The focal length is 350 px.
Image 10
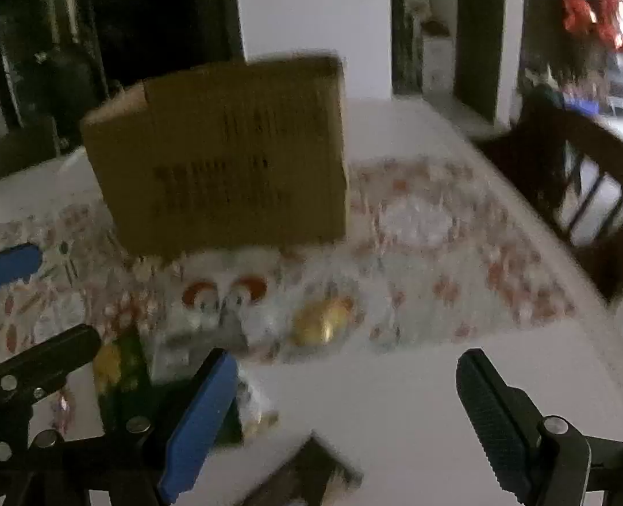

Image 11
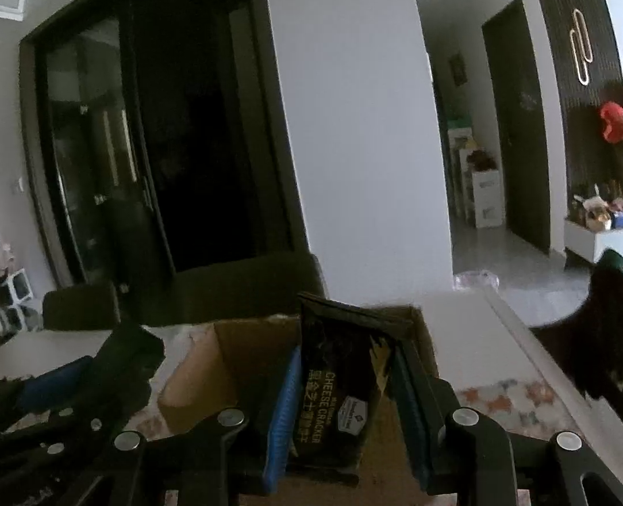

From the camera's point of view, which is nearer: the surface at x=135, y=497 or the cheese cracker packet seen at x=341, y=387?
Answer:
the surface at x=135, y=497
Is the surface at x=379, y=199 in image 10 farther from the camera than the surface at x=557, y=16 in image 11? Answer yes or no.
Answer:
no
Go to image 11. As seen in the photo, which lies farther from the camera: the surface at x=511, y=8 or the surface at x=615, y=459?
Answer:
the surface at x=511, y=8
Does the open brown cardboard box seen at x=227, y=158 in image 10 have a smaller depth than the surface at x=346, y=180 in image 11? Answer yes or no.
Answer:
yes
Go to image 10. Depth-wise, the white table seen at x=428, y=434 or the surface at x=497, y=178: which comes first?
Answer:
the white table seen at x=428, y=434
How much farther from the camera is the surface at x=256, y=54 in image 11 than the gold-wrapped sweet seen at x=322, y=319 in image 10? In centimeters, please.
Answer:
111.8 cm
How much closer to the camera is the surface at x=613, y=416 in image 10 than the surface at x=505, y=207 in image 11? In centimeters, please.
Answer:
299.0 cm
